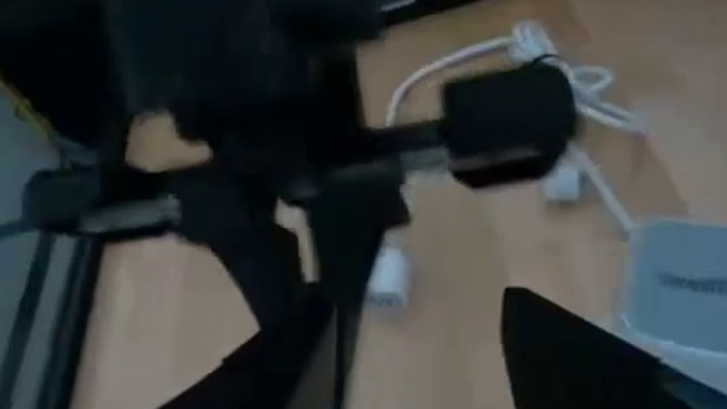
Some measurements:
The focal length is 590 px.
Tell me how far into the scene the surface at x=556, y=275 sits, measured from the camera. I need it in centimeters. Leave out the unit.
39.9
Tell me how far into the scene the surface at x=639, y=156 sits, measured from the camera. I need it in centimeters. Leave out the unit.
43.7
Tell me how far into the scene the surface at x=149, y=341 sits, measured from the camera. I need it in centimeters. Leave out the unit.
45.8
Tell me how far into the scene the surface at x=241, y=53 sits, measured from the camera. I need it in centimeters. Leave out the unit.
14.3
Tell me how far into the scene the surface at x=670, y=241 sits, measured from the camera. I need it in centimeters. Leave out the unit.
24.0
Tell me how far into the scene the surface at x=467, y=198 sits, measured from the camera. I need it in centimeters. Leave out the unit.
45.8
